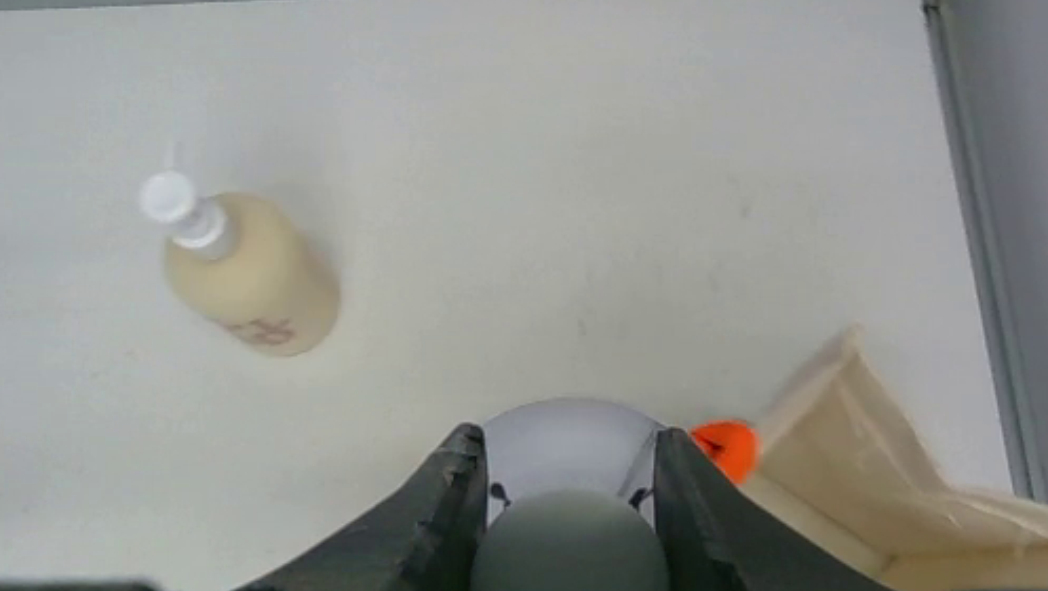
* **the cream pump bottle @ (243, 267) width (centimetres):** 7.5
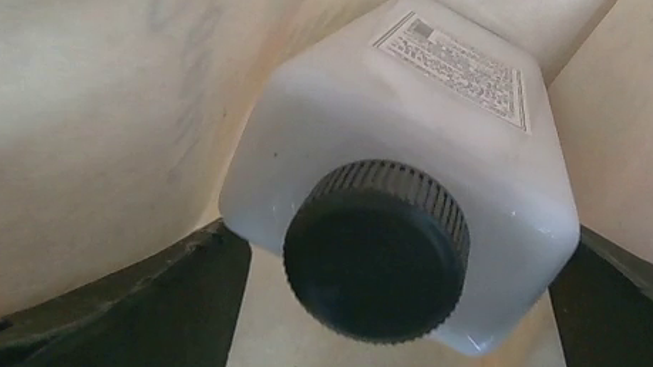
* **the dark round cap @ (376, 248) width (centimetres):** 3.1
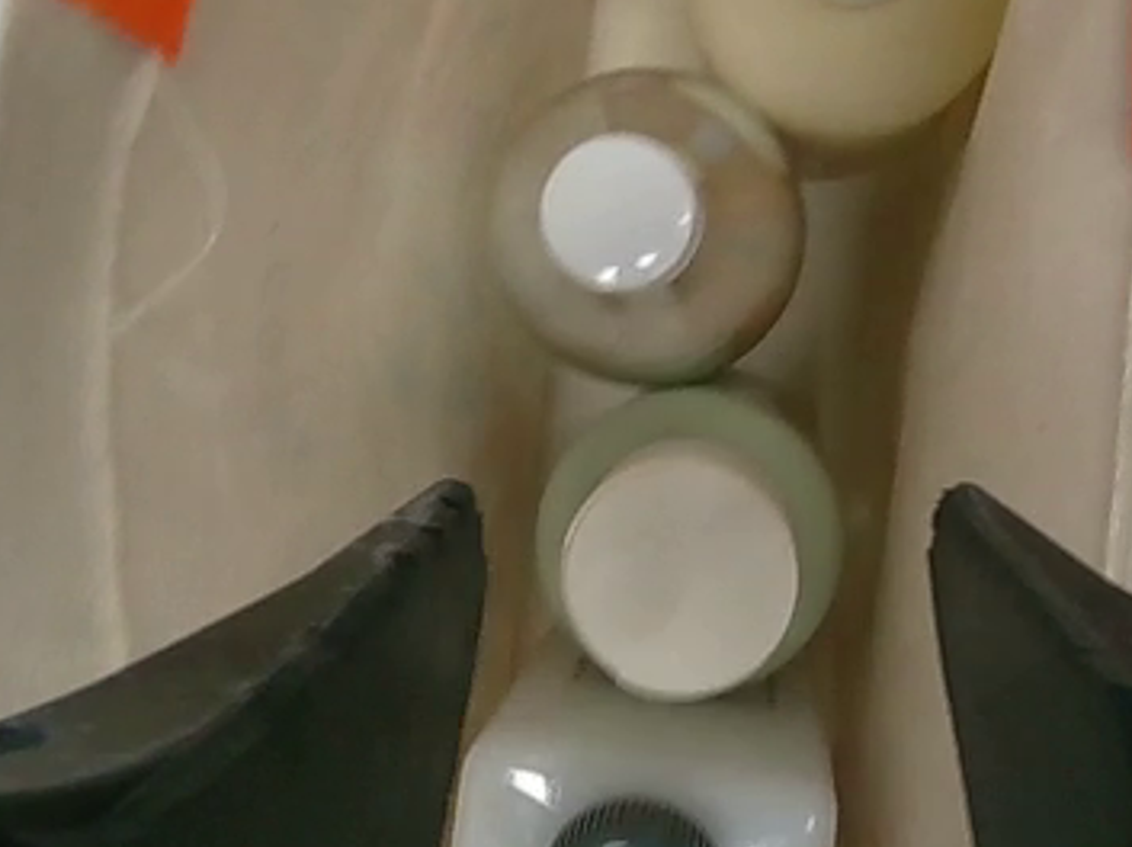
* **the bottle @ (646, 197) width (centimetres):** 6.8
